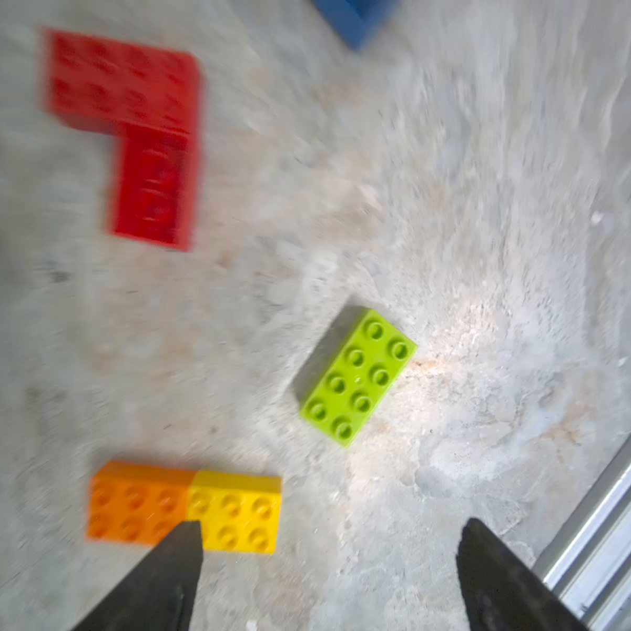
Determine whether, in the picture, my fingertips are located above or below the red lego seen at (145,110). below
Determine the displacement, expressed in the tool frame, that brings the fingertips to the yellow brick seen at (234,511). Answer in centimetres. 5.0 cm left, 7.3 cm down, 6.2 cm forward
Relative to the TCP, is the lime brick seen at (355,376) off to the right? yes
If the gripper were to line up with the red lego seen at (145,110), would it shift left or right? left
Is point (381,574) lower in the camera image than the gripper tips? yes
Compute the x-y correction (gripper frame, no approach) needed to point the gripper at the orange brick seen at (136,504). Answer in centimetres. 9.6 cm left, 6.4 cm down
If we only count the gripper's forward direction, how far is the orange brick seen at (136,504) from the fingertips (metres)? 0.058 m
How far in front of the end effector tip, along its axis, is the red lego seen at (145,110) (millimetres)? 116 mm
